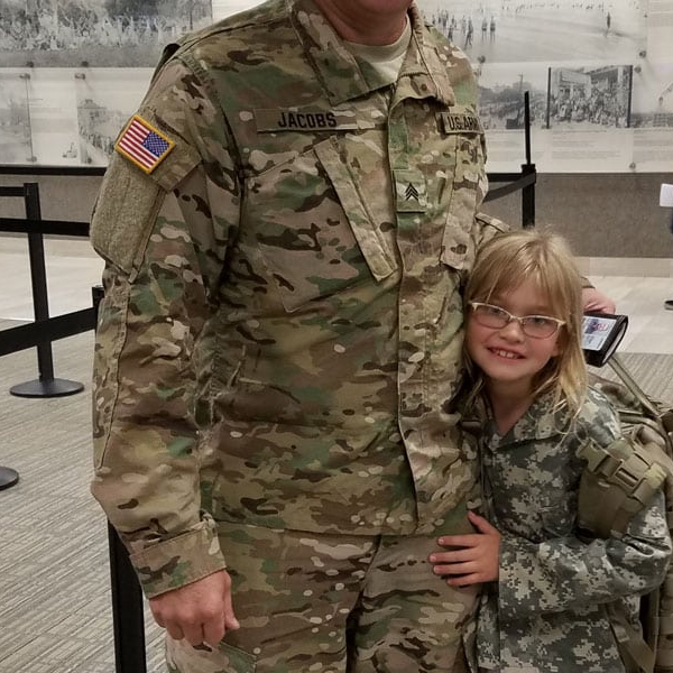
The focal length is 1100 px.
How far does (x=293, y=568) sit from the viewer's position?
5.54ft

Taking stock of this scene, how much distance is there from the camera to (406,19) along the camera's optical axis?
176 centimetres

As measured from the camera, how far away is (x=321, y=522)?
168cm

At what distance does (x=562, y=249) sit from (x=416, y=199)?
1.09ft

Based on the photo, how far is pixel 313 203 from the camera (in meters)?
1.60

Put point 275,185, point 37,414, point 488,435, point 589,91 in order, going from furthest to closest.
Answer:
point 589,91 → point 37,414 → point 488,435 → point 275,185

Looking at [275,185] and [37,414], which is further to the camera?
[37,414]

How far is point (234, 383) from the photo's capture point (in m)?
1.66

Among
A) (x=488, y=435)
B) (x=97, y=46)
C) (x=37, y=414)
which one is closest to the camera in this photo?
(x=488, y=435)

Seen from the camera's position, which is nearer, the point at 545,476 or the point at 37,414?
the point at 545,476

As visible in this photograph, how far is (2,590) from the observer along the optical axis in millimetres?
3785

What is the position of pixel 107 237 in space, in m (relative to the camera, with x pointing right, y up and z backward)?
(-0.32, 0.14, -1.54)

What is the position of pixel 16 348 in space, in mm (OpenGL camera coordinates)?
(-963, -34, -3357)

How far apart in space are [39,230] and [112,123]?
6732 mm

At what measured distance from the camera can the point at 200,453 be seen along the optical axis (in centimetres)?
172

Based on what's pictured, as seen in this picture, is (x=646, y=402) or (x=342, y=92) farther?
(x=646, y=402)

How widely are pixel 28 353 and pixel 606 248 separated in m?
5.17

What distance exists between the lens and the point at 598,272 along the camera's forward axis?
9.69 m

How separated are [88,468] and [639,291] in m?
5.43

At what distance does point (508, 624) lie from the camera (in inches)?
72.7

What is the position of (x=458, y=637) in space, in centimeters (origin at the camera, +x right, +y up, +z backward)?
(20, -49, -181)

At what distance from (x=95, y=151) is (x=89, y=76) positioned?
76 cm

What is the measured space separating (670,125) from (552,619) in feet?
26.2
